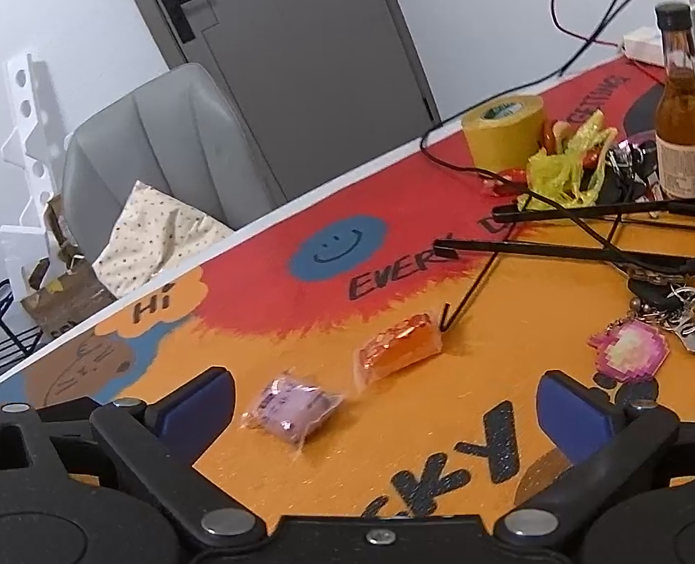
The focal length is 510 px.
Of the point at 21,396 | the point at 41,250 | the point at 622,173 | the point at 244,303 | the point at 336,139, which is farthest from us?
the point at 336,139

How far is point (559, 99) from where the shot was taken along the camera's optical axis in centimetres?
53.1

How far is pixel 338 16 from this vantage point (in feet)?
5.815

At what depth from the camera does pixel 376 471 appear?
0.275 meters

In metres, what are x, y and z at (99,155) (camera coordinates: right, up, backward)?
(-0.562, 0.275, -1.044)

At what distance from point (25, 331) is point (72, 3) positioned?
4.354 ft

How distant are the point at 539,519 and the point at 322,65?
2.000 m

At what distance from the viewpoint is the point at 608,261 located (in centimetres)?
30.9

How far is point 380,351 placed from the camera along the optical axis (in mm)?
317

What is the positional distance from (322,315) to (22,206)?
1.971m

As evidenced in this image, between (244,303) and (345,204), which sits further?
(345,204)

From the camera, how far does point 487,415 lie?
0.272m

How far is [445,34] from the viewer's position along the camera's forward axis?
59.39 inches

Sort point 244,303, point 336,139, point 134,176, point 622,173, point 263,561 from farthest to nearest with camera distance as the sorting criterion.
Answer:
point 336,139
point 134,176
point 244,303
point 622,173
point 263,561

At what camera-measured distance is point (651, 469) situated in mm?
70

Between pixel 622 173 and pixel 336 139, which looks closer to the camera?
pixel 622 173

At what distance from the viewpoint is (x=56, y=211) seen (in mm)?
1678

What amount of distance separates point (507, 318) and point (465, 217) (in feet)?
0.438

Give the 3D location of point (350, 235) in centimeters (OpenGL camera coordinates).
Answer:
(0.3, 4.4, -48.1)

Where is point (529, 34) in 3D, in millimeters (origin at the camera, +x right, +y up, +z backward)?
(412, 563, -1031)

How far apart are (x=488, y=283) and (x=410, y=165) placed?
230mm

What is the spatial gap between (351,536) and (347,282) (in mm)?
369

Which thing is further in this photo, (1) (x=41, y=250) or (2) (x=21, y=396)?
(1) (x=41, y=250)
